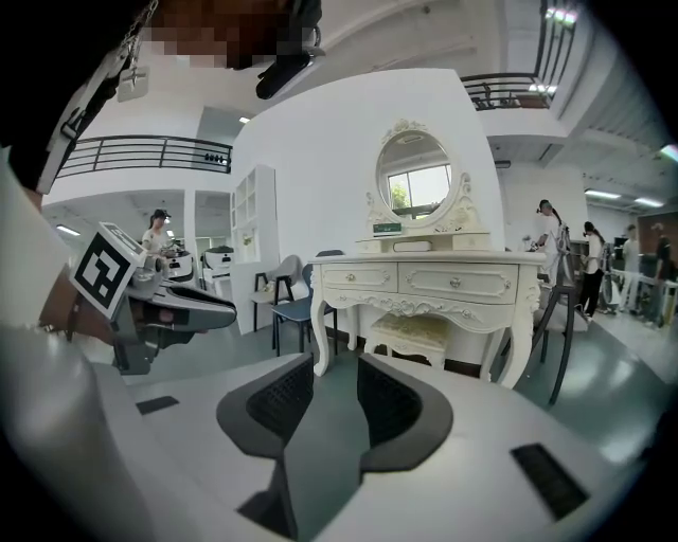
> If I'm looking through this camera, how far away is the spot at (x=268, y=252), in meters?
1.499 m
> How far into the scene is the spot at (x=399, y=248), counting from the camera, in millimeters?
628 mm
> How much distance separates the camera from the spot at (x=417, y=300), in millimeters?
489 mm
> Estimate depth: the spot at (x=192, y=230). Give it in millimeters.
2127 mm
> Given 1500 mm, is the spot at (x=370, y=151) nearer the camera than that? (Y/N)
Y
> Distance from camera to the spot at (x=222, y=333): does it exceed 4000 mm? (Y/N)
N
